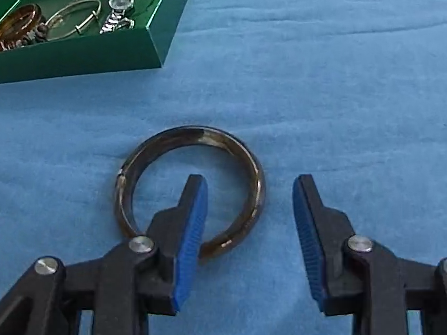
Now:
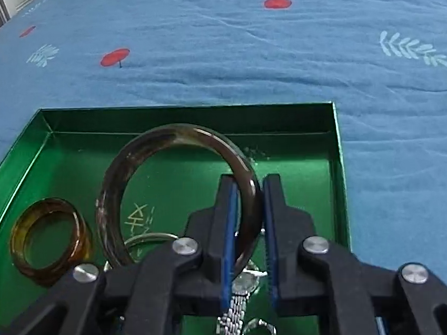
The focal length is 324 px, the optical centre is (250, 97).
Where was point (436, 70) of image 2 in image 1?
out of view
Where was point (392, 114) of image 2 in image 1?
out of view
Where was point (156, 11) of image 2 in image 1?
out of view
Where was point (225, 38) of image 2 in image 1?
out of view
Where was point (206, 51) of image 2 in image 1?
out of view
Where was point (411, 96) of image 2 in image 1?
out of view
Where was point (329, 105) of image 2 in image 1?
out of view
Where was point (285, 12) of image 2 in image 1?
out of view
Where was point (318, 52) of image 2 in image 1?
out of view
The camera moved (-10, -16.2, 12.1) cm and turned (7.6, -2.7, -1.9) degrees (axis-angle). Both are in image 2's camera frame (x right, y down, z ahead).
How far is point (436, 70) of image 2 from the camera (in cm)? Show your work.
Same point in image 1: out of view, so can't triangulate
Depth by eye ≈ 31.6 cm
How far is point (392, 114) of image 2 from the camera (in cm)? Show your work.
Same point in image 1: out of view, so can't triangulate
Depth by eye ≈ 27.5 cm
